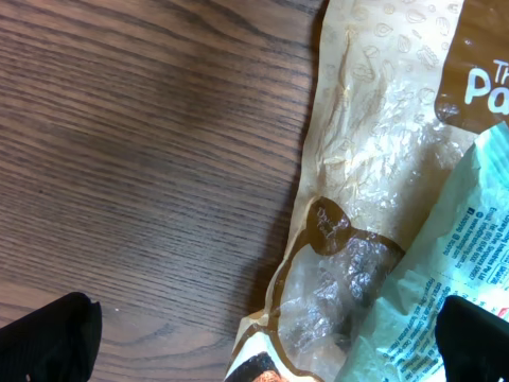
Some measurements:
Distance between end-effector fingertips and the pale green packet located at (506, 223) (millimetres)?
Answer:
71 mm
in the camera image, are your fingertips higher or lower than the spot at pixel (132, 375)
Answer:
higher
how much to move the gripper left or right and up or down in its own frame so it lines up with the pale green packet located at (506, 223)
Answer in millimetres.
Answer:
66 mm to the right; 25 mm up
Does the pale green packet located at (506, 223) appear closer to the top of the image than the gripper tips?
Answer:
yes
